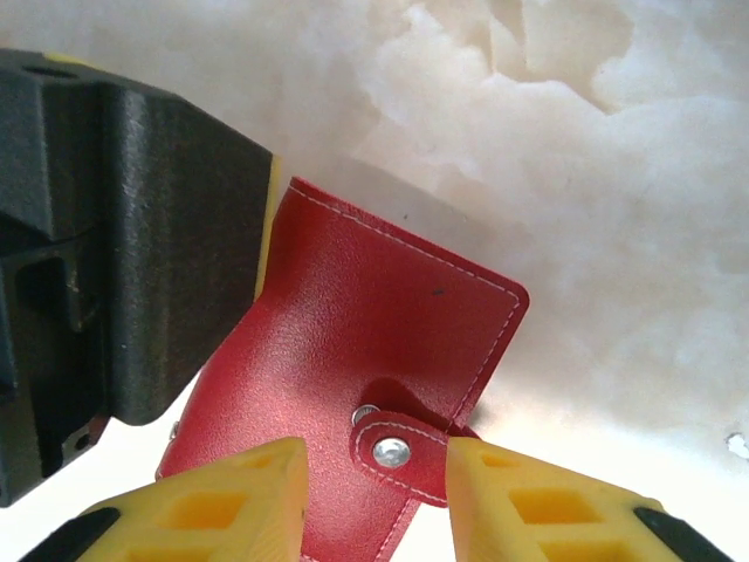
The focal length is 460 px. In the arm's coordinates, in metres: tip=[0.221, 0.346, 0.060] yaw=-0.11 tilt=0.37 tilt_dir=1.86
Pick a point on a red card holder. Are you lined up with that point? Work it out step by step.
Red card holder: at (368, 315)
Spot straight below the gripper: (396, 396)
Gap right in the picture ≈ -0.008 m
Gap up in the picture ≈ 0.023 m
Picture right, in the arm's axes = (cos(yaw), sin(yaw)) = (cos(-0.11), sin(-0.11)) = (0.994, -0.110)
Picture up, in the arm's axes = (-sin(yaw), cos(yaw)) = (0.110, 0.994)
Move = gap right · picture right + gap up · picture up = -0.008 · (0.994, -0.110) + 0.023 · (0.110, 0.994) = (-0.005, 0.024) m
Goal = tip + move = (0.221, 0.346) + (-0.005, 0.024) = (0.216, 0.370) m
Length of the move = √((-0.005)² + 0.024²) = 0.025 m
Lined up (within 0.02 m)? 0.025 ≥ 0.02, so no
